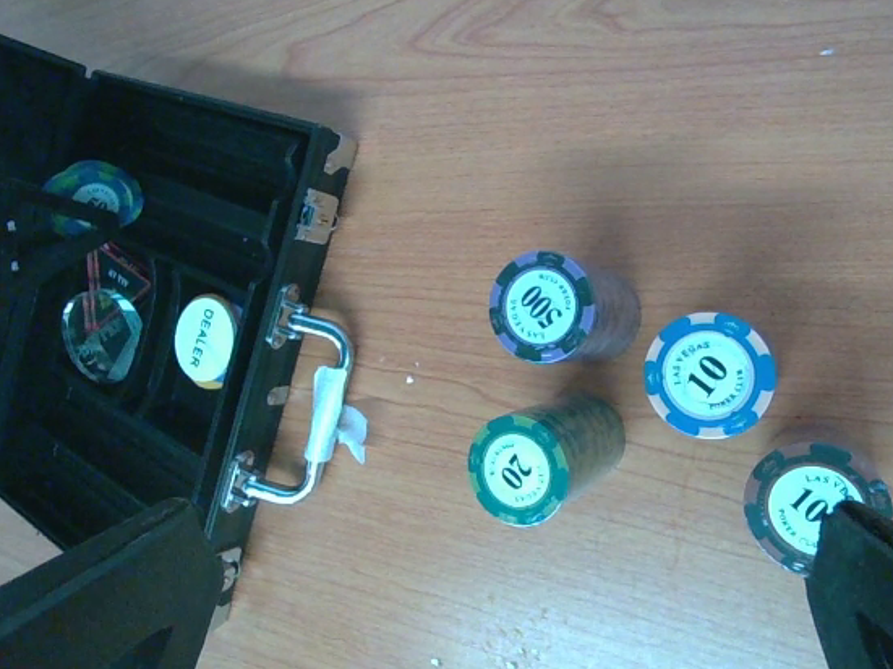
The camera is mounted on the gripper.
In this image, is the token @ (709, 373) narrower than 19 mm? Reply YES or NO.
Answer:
NO
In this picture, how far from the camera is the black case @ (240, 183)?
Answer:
373 mm
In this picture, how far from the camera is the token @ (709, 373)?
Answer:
199 mm
